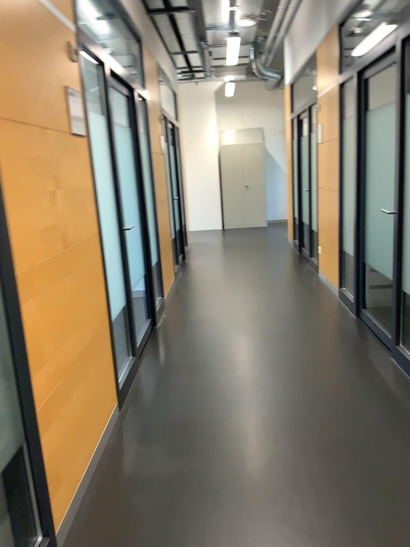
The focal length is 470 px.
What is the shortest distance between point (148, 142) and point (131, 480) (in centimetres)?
318

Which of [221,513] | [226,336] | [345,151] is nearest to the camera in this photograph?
[221,513]

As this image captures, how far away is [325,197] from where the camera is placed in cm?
493

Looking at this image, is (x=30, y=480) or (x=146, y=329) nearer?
(x=30, y=480)

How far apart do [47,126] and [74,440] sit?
1328 millimetres

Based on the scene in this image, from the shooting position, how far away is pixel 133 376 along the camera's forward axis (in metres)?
3.26

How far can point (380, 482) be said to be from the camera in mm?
2056

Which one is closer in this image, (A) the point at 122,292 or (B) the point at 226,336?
(A) the point at 122,292

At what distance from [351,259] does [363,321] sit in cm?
75

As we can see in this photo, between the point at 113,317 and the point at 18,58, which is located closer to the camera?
the point at 18,58

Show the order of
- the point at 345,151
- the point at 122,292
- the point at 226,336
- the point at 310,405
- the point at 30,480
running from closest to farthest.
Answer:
the point at 30,480 → the point at 310,405 → the point at 122,292 → the point at 226,336 → the point at 345,151

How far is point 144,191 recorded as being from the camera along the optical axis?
4192mm

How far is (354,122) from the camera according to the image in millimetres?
4217

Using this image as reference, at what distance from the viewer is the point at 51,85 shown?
199cm

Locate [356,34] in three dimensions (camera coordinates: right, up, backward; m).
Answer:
(1.22, 1.92, -3.77)

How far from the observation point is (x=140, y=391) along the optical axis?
10.0 feet

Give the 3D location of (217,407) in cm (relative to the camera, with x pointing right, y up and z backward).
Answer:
(7, -79, -279)

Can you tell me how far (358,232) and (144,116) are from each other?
7.49 ft

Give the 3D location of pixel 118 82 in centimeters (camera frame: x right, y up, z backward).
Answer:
(-63, 138, -341)

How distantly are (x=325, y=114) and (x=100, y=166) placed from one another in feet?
9.44

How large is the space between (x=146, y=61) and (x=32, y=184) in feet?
11.0

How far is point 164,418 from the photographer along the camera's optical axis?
271cm

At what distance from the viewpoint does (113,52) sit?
11.1ft
